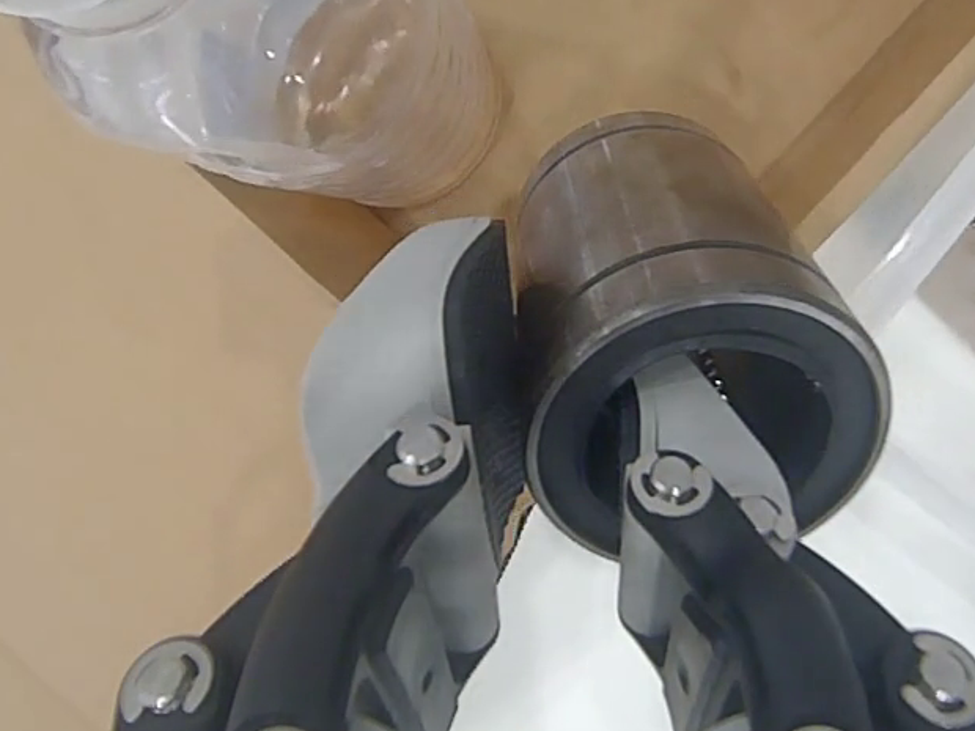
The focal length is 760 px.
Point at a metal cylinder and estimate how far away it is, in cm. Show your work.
Location: (658, 249)
Edge pixels: (526, 339), (856, 321)
Span in pixels = sqrt((856 - 526)^2 + (339 - 321)^2) = 330 px
Real span: about 5.0 cm
Depth = focal length * real span / span in pixels = 760 * 5.0 / 330 = 11.5 cm
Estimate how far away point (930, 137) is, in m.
0.180
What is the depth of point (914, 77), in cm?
19.6
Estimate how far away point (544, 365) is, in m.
0.115
